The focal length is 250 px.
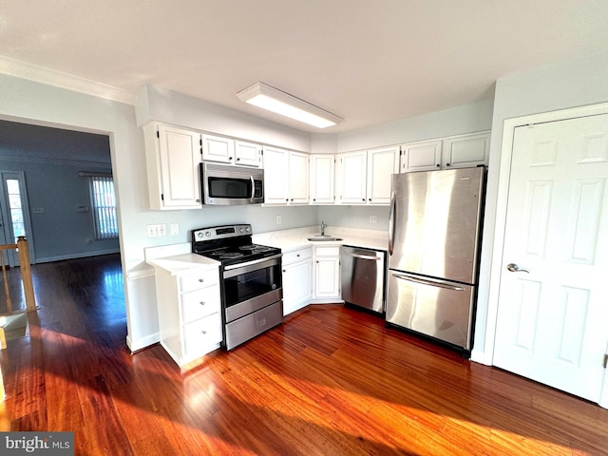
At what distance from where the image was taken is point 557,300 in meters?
1.96

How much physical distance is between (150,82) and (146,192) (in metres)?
1.00

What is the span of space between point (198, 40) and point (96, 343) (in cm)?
304

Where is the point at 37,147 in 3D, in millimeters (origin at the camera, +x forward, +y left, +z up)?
(4949, 5286, 1593)

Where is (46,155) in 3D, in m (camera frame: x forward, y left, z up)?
(5.71, 5.90, 1.66)

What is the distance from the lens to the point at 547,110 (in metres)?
1.89

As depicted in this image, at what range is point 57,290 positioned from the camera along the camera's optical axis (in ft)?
13.8

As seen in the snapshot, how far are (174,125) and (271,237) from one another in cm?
185

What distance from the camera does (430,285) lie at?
2574 mm

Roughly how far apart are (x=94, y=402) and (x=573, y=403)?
3.58m

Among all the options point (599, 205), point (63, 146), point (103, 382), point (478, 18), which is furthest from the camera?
point (63, 146)

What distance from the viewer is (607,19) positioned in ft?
4.54

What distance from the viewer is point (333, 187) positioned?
3.79 m

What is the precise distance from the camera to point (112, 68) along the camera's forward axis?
1.91 m

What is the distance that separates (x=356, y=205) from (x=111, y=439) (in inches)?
136

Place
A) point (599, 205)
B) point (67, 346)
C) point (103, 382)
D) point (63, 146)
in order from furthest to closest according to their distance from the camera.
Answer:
1. point (63, 146)
2. point (67, 346)
3. point (103, 382)
4. point (599, 205)

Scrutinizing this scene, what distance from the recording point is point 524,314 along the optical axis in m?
2.09

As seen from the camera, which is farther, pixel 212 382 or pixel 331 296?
pixel 331 296

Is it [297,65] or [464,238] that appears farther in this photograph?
[464,238]

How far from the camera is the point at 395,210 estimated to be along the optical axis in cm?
277

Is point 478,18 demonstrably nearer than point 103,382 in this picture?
Yes

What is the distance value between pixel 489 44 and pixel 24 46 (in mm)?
3008

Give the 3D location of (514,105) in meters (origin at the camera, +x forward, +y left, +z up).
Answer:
(2.03, -1.71, 0.99)
